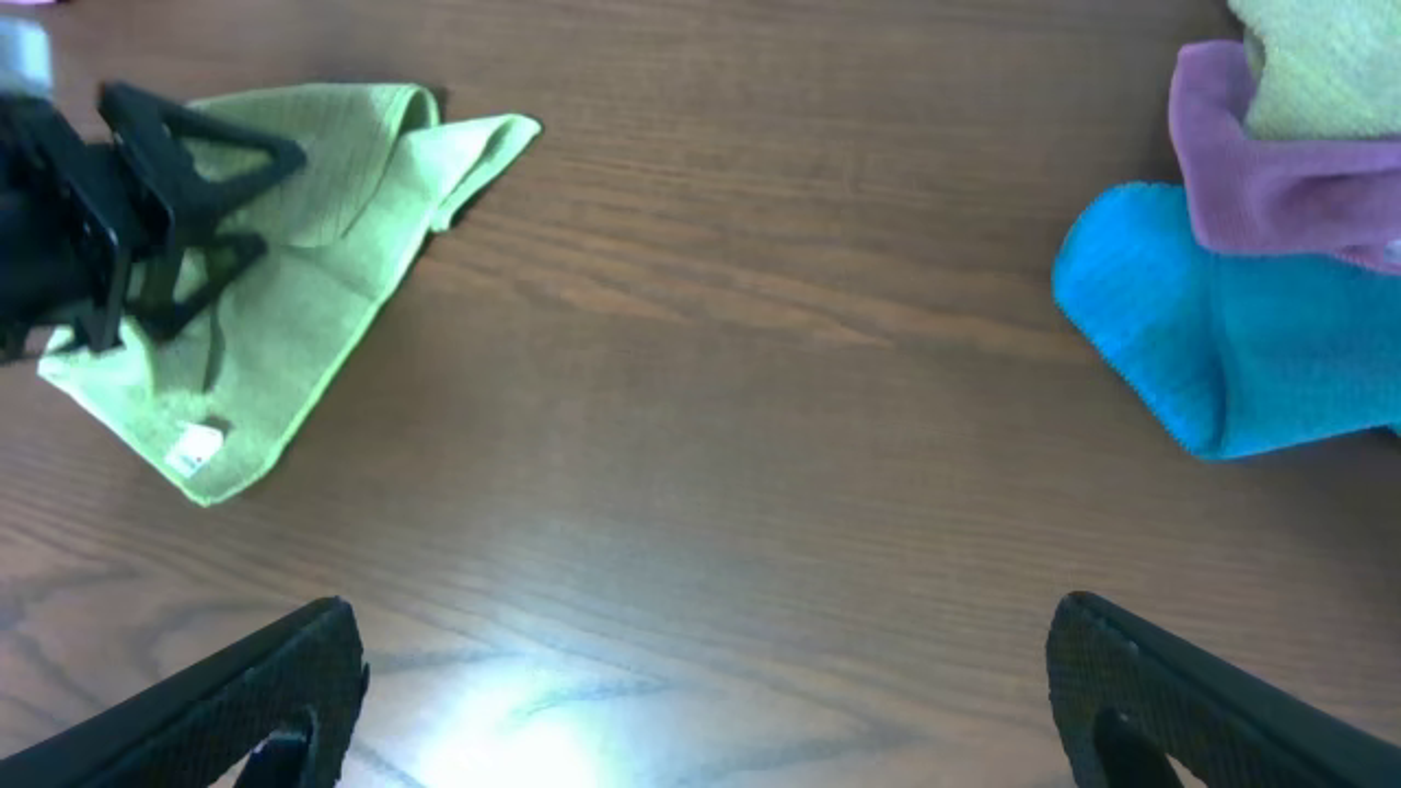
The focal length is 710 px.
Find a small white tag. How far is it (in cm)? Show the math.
Position in the image: (198, 447)
Edges: (172, 467), (212, 427)
Span in pixels = sqrt((212 - 172)^2 + (467 - 427)^2) = 57 px
Actual span ≈ 3.2 cm
Depth = focal length * actual span / span in pixels = 710 * 3.2 / 57 = 39.9 cm
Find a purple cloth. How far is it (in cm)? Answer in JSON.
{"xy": [1286, 198], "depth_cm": 30.5}
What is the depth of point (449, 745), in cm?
34.6
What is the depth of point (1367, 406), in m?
0.293
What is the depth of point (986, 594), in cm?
32.7
